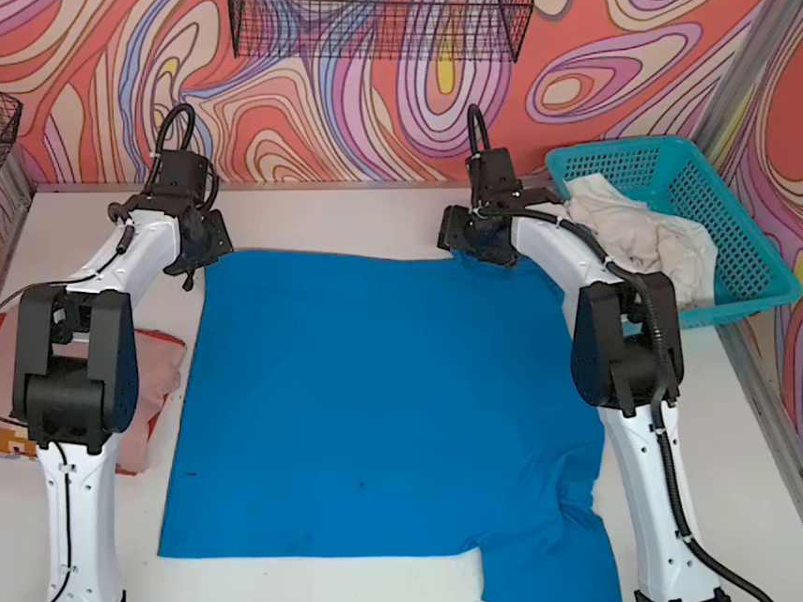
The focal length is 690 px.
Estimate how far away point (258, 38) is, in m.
1.072
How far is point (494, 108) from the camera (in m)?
1.174
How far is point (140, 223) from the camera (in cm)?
73.9
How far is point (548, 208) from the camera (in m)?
0.839
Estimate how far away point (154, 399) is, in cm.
93.2
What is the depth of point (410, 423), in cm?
96.5
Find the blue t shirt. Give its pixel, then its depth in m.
(441, 406), 0.963 m
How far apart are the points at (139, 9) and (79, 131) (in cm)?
26.9
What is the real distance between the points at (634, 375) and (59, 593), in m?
0.582
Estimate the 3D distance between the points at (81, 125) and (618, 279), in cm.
89.8
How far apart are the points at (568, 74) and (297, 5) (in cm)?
45.5
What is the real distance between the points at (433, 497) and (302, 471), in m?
0.169
